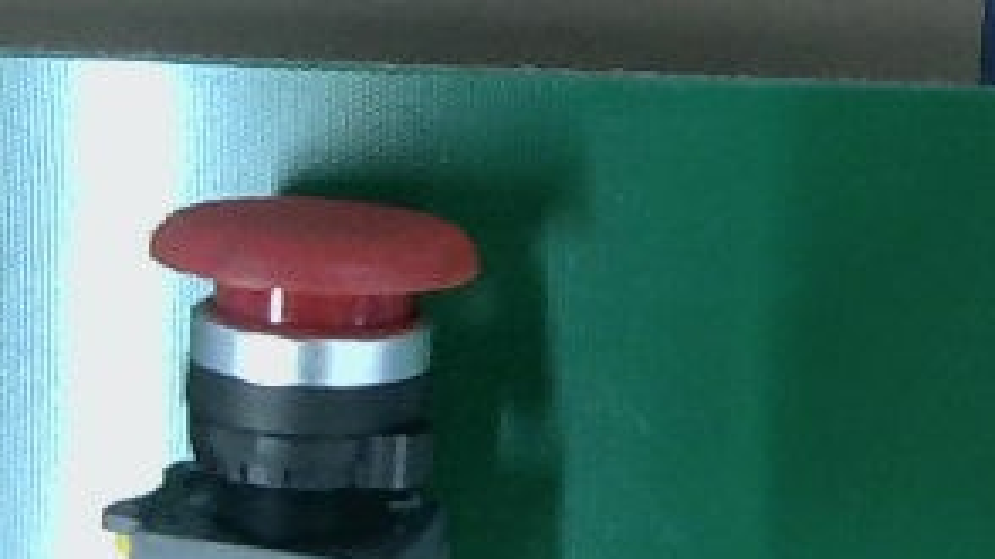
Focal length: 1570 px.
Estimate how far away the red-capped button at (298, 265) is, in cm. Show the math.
Physical size ≈ 3.9 cm
Endpoints: (167, 265), (478, 265)
Size in the image = 478 - 167 = 311 px
Depth = focal length * physical size / size in the image = 1570 * 3.9 / 311 = 19.7 cm
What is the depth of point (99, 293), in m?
0.22
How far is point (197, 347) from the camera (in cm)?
19.8
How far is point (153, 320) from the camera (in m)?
0.22
